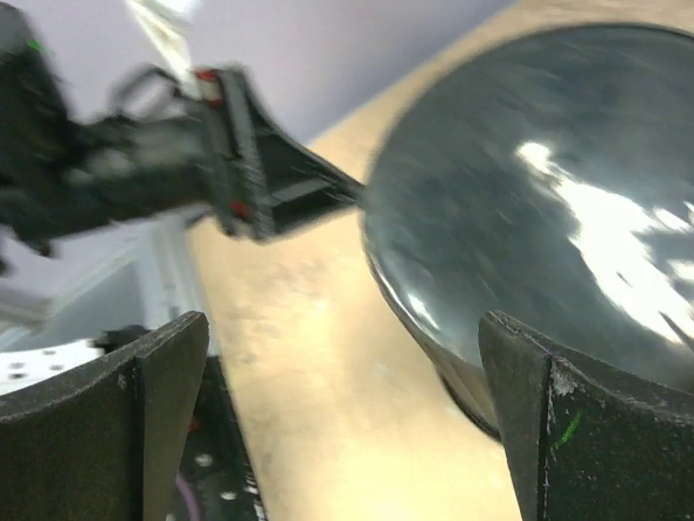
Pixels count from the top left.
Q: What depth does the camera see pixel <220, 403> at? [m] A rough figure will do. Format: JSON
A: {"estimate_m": 0.54}
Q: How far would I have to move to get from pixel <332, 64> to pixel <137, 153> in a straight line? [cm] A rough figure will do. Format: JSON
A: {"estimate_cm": 44}
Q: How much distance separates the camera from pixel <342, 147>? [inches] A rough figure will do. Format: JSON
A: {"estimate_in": 25}
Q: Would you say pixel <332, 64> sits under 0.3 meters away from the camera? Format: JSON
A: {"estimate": false}
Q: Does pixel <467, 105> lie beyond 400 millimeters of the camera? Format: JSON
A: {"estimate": false}
